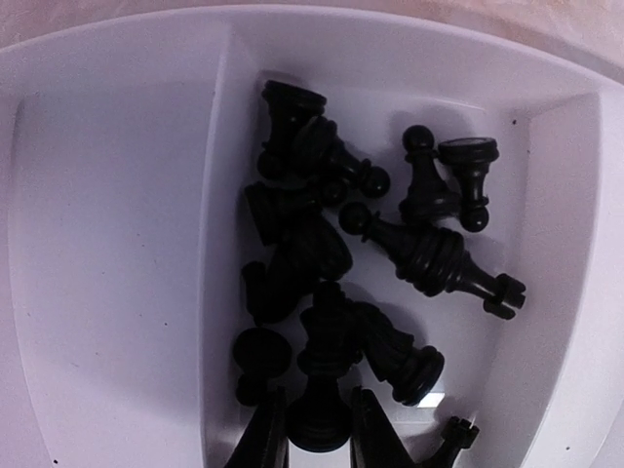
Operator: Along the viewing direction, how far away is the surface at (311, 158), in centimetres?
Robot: 7.9
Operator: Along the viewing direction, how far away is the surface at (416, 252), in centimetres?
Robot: 7.8
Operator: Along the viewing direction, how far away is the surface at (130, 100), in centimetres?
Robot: 8.9
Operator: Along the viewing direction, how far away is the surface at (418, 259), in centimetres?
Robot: 7.8
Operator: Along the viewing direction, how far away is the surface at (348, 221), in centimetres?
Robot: 8.3
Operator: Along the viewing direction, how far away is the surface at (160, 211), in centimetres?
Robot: 9.2
